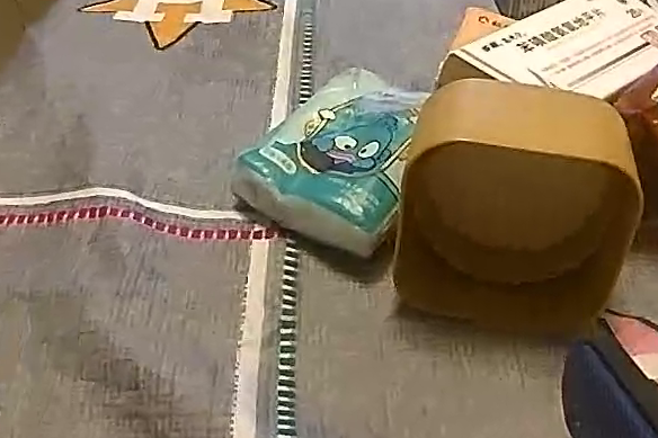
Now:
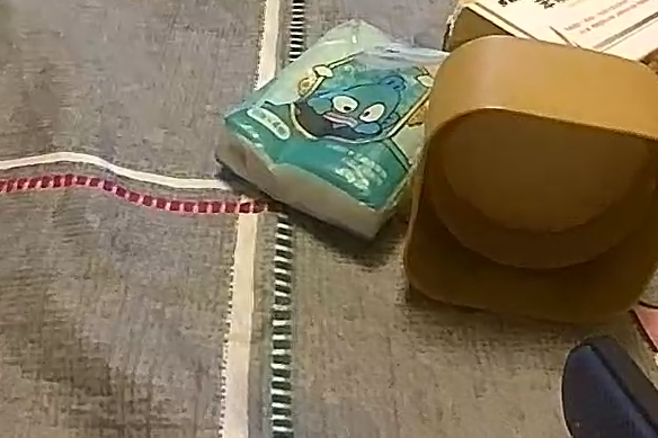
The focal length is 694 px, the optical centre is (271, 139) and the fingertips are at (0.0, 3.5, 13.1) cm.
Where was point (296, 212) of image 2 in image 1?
[302, 237]
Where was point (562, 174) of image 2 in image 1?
[532, 199]
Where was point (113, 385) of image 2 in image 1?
[141, 382]
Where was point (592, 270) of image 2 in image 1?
[562, 283]
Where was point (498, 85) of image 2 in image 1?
[470, 121]
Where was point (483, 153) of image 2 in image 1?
[459, 181]
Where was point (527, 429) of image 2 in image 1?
[503, 422]
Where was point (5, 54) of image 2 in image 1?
[41, 102]
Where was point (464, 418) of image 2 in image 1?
[446, 412]
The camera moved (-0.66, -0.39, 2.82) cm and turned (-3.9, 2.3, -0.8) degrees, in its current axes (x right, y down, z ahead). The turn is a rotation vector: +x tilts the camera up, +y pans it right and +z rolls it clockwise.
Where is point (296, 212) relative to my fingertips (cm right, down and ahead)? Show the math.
Match in image 1: (302, 237)
Lens distortion: small
Without the rotation = (302, 237) rotated by (3.9, -2.3, 0.8) degrees = (273, 189)
Parallax in x = 273 - 296 = -23 px
Pixels from centre = 273 - 271 = 2 px
Depth = (focal length * move right - pixels from centre * move ahead) / parallax = (694 * (-0.66) - 2 * 2.82) / (-23) = (-458.04 - 5.64) / (-23) = -463.68 / (-23) = 20.2 cm
Right of the camera = (x - centre x) * depth / focal length = (296 - 271) * 20.2 / 694 = 0.7 cm
Down from the camera = (y - centre y) * depth / focal length = (212 - 139) * 20.2 / 694 = 2.1 cm
From the fingertips = (right, down, depth) - fingertips = (0.7, 2.1, 20.2) - (0.0, 3.5, 13.1) = (0.7, -1.4, 7.1) cm
Would closing now pinch that exact spot? no
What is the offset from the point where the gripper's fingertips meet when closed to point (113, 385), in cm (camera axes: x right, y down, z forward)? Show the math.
Match in image 1: (141, 382)
Lens distortion: large, but it has little effect on this depth
Without the rotation = (141, 382) rotated by (3.9, -2.3, 0.8) degrees = (112, 330)
Parallax in y = 330 - 385 = -55 px
Pixels from centre = 330 - 139 = 191 px
Depth = (focal length * move down - pixels from centre * move ahead) / parallax = (694 * (-0.39) - 191 * 2.82) / (-55) = (-270.66 - 538.62) / (-55) = -809.28 / (-55) = 14.7 cm
Right of the camera ≈ -3.6 cm
Down from the camera ≈ 5.6 cm
From the fingertips = (right, down, depth) - fingertips = (-3.6, 5.6, 14.7) - (0.0, 3.5, 13.1) = (-3.6, 2.1, 1.6) cm
Would closing now pinch that exact spot? no
